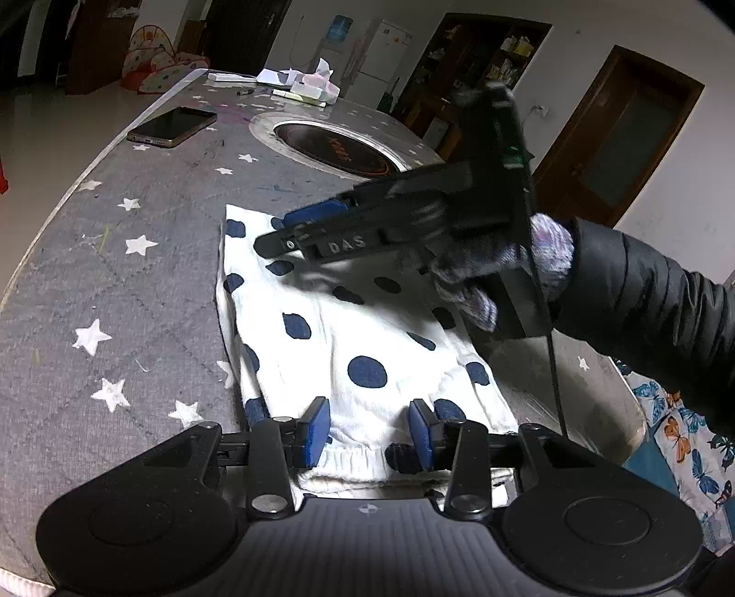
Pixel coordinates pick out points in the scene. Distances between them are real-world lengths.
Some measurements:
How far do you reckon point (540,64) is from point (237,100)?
Approx. 303.3 centimetres
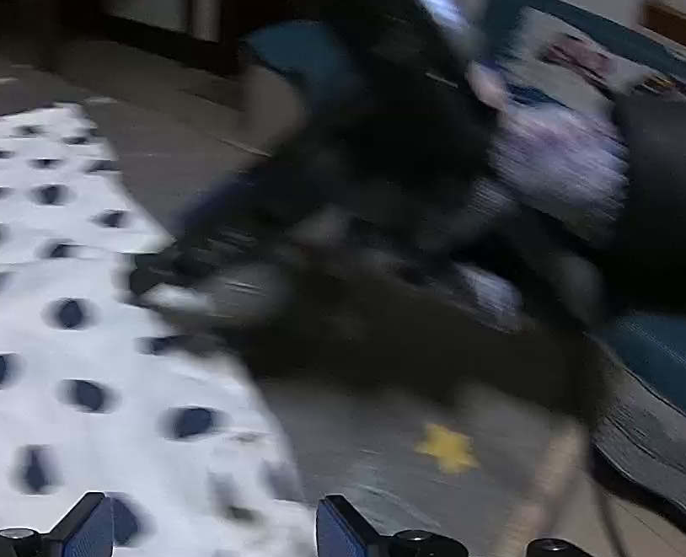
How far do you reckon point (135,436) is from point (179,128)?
Approx. 33.3 centimetres
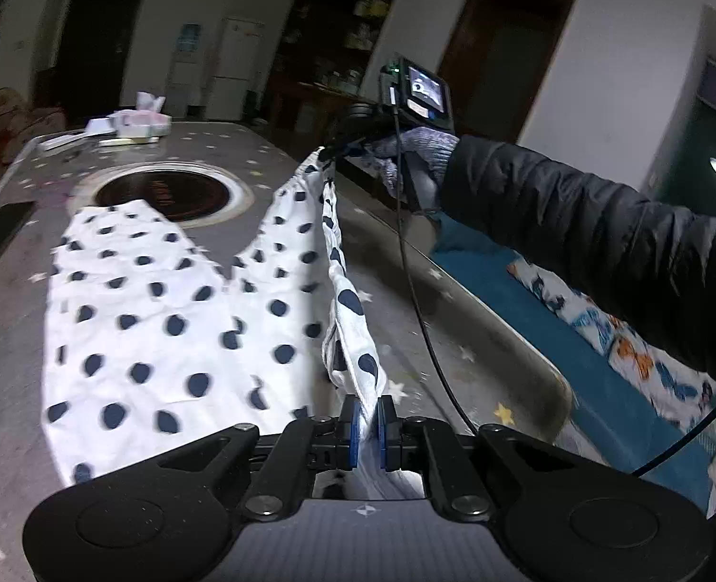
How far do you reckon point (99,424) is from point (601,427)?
Approx. 121.7 centimetres
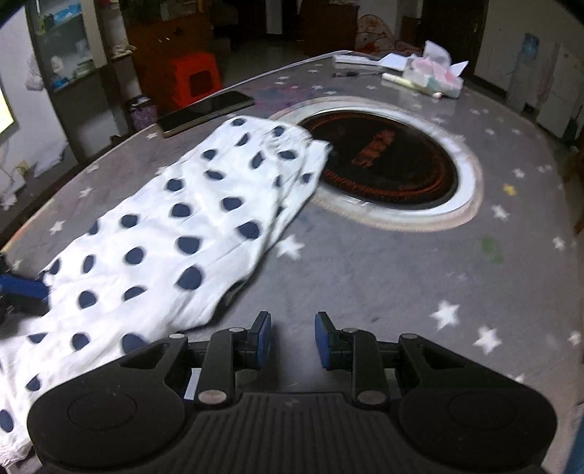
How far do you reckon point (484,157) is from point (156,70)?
Approx. 207.3 centimetres
